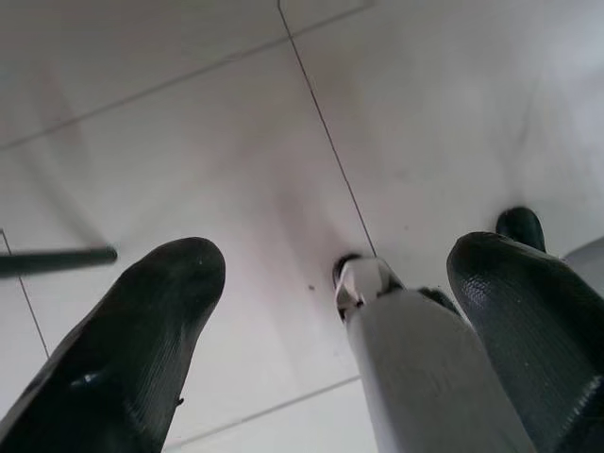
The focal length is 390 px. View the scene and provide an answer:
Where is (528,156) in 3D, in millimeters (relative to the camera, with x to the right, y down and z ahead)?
(359, -111, 614)

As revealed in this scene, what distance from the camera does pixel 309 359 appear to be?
62.6cm

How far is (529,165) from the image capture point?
61.6cm

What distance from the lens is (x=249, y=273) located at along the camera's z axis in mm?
629

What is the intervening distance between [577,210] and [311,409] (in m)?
0.541

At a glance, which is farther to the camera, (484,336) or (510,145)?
(510,145)

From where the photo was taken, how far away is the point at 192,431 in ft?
2.093

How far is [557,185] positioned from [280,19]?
527 mm

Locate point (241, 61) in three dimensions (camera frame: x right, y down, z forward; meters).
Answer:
(-0.108, -0.272, 0.634)

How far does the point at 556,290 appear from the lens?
0.067 m

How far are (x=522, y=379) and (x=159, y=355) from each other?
67 mm

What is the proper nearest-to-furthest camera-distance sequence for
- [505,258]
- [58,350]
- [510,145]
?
[58,350], [505,258], [510,145]

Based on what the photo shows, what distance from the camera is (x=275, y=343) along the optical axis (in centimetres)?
62.9

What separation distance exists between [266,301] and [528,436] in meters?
0.567

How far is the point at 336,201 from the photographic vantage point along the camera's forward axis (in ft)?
2.038

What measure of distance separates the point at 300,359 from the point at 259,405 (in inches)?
4.13

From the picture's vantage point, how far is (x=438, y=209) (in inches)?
24.47

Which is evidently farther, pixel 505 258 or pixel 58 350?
pixel 505 258

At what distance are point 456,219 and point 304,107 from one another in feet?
1.013

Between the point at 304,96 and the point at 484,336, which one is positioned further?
the point at 304,96

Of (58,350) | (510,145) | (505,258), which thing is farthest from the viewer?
(510,145)

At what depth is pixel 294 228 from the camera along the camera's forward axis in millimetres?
625

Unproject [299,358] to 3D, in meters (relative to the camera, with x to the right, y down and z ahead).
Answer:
(-0.010, 0.218, 0.627)
